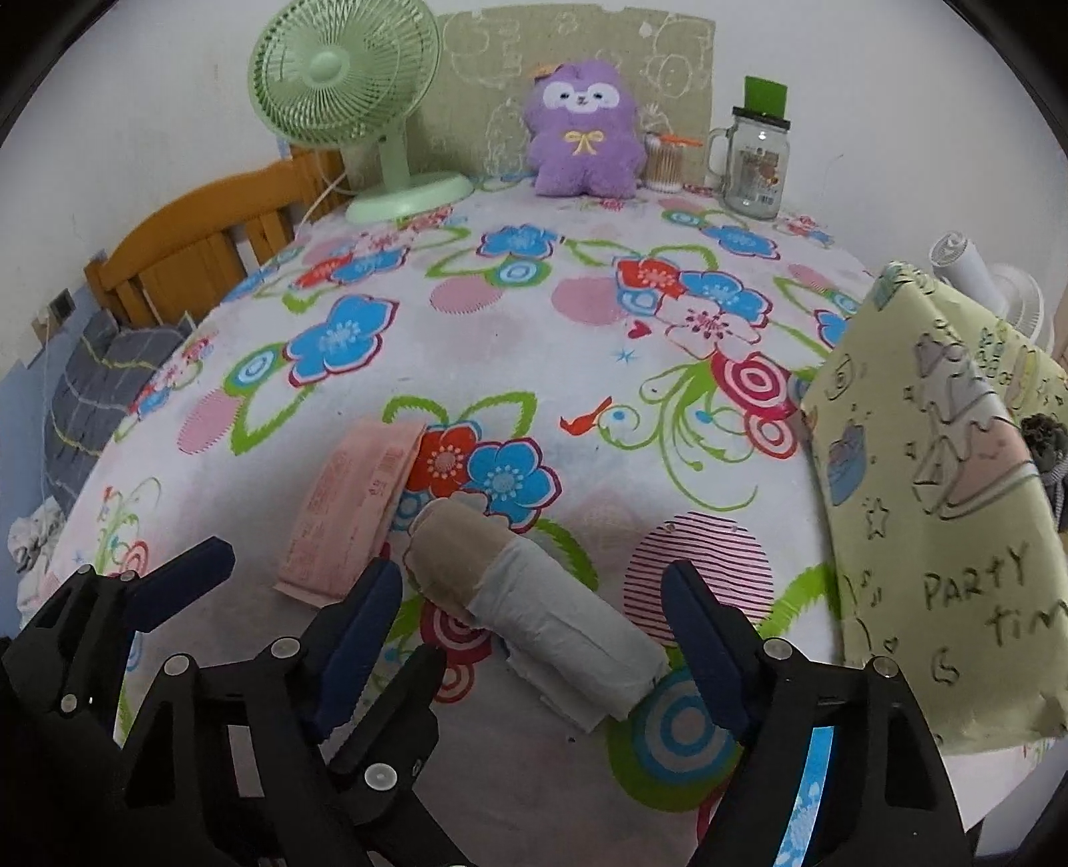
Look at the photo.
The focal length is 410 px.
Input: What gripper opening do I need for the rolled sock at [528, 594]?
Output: 1.2 in
